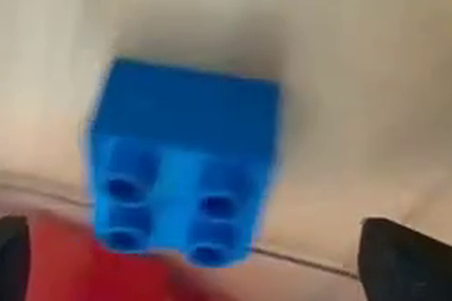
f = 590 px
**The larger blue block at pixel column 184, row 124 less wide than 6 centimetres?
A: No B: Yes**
B

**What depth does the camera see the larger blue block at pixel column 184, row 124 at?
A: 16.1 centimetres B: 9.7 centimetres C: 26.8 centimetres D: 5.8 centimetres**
B

